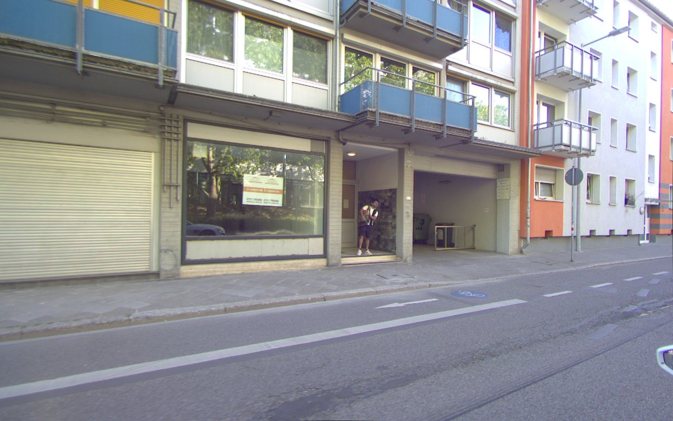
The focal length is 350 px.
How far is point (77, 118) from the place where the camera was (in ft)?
21.7

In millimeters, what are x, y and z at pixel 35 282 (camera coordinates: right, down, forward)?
(-5529, 1220, 6298)

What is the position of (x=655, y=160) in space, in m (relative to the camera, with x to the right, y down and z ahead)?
(18.16, -2.88, 19.82)

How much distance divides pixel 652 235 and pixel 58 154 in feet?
89.6

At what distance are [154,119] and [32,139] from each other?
2050mm

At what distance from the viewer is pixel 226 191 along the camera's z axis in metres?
20.0

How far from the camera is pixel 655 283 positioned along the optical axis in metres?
8.12

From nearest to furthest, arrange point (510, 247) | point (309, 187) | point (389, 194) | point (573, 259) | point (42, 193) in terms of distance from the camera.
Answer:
point (42, 193) < point (309, 187) < point (389, 194) < point (573, 259) < point (510, 247)

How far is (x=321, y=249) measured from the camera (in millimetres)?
9325

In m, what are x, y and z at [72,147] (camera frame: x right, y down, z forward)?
(-5.12, -1.22, 6.63)

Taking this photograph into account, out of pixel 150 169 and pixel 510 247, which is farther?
pixel 510 247

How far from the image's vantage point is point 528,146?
12.3 meters

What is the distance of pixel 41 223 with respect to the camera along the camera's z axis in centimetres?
637

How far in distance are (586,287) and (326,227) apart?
6171 mm

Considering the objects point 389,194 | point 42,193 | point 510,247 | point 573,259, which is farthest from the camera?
point 510,247

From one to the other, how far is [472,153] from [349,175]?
442 centimetres

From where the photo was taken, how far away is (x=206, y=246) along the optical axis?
7.81 metres

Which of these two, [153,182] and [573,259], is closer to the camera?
[153,182]

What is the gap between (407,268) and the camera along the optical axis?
9.25 metres

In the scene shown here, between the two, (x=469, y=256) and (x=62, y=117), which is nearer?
(x=62, y=117)

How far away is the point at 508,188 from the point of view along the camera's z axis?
1321cm

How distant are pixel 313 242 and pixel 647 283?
8154 mm

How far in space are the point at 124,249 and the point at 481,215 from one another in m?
12.7
